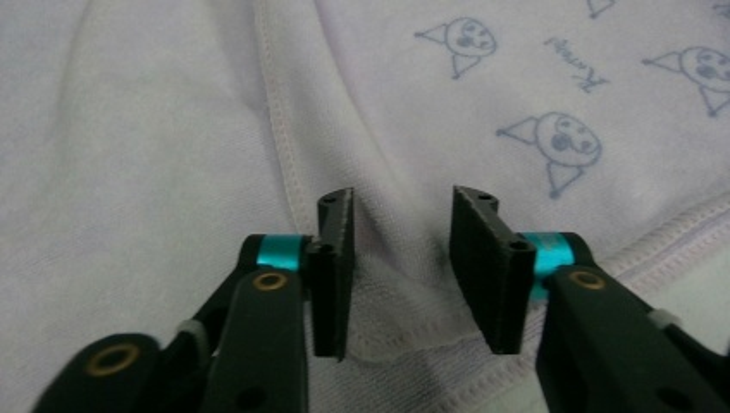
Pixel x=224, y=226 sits 16 cm from the camera.
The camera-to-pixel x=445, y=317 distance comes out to 12 cm.
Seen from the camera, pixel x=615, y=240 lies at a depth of 14 cm.
